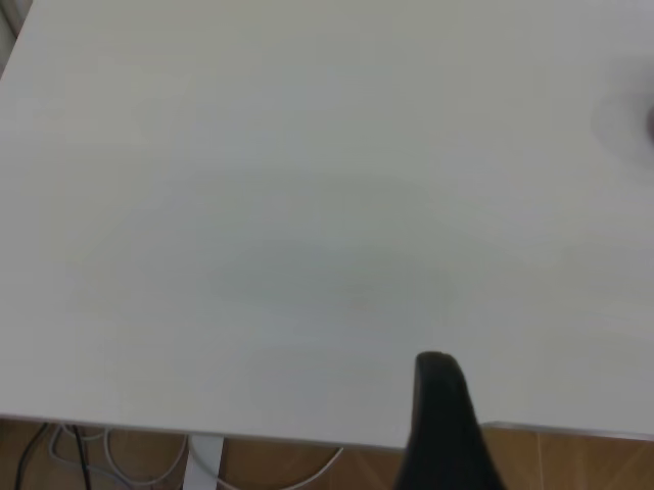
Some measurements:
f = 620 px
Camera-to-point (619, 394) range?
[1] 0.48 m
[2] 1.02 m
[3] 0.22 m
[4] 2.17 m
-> [1]
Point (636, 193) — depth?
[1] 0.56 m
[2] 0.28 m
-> [1]
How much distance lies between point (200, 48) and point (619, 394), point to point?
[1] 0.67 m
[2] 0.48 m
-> [2]
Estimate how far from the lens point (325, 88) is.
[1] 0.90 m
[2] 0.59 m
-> [2]
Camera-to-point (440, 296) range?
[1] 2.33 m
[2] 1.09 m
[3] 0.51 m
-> [3]
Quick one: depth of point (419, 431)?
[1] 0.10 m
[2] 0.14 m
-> [1]
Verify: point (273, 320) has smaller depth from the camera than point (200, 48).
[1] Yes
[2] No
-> [1]
